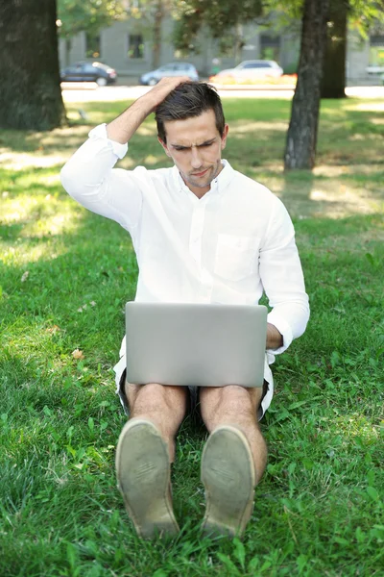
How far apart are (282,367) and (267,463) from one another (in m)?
1.02

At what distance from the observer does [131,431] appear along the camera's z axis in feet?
7.92

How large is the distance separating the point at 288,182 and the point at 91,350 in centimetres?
594

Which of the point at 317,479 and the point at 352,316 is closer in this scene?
the point at 317,479

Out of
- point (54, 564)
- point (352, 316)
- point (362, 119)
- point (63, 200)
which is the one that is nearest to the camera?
point (54, 564)

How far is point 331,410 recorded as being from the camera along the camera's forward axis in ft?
11.7

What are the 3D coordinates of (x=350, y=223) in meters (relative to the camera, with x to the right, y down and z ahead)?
(1.47, -0.60, 7.37)

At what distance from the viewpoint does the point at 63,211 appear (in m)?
7.65

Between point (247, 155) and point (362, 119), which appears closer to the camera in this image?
point (247, 155)

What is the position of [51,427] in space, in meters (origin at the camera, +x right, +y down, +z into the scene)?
(-0.58, 0.58, 3.31)

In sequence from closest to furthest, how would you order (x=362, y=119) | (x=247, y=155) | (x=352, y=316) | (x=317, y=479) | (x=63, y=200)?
1. (x=317, y=479)
2. (x=352, y=316)
3. (x=63, y=200)
4. (x=247, y=155)
5. (x=362, y=119)

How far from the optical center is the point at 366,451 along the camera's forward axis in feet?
10.4

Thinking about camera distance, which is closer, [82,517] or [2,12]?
[82,517]

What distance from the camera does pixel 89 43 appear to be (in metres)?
51.4

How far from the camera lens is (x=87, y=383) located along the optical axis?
12.9ft

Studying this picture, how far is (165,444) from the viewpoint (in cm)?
244

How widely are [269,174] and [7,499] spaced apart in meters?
7.94

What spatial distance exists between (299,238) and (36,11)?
26.1 feet

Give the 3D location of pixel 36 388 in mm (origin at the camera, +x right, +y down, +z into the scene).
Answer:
(-728, 464, 3727)

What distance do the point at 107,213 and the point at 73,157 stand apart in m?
0.28

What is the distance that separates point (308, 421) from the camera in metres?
3.41

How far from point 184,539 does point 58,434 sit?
0.96m

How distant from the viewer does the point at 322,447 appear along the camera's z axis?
319 centimetres
